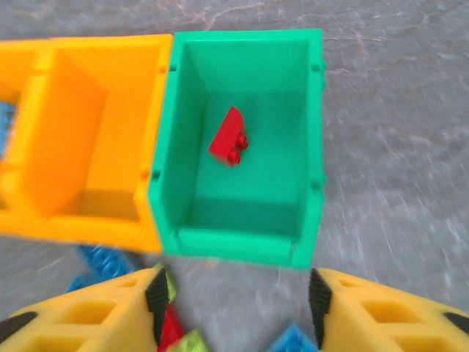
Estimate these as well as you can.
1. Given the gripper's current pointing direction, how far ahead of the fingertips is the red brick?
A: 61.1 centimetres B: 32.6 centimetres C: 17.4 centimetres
C
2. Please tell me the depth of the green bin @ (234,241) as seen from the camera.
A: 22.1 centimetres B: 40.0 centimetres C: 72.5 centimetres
A
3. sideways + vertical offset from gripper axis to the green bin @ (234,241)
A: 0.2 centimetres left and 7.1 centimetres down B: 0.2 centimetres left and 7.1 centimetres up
A
